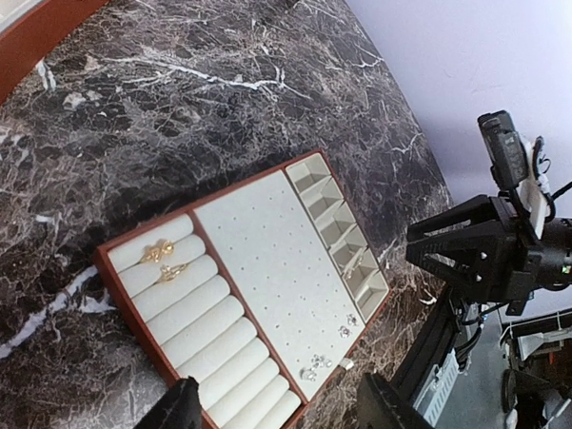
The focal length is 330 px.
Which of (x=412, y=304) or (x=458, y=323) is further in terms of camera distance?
(x=458, y=323)

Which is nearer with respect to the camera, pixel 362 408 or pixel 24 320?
pixel 362 408

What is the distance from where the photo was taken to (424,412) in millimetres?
322

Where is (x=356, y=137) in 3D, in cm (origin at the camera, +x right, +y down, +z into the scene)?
(8.9, -9.7, 40.0)

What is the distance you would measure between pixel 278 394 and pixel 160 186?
153mm

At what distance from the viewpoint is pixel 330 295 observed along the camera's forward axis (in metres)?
0.24

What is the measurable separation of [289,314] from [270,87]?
0.22 metres

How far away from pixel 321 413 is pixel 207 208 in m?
0.18

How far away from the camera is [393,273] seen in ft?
1.18

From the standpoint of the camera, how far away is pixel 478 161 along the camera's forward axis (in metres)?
0.62

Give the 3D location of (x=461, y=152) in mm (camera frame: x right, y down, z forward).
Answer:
(385, -136, 640)

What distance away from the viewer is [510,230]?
7.88 inches

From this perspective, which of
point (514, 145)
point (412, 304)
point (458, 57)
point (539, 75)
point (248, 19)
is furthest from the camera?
point (458, 57)

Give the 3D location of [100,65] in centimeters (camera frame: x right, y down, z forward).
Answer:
(-13.2, -10.8, 19.2)

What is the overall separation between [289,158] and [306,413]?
0.22 meters

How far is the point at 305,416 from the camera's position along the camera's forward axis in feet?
0.71

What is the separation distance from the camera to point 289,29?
15.25 inches

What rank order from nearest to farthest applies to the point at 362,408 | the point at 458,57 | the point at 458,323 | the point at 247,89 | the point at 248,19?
the point at 362,408
the point at 247,89
the point at 248,19
the point at 458,323
the point at 458,57

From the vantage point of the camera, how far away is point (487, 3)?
19.44 inches

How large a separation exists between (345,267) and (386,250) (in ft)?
0.39

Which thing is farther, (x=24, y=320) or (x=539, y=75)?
(x=539, y=75)

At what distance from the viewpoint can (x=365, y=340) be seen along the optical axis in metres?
0.29

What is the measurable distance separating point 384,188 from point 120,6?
1.178ft
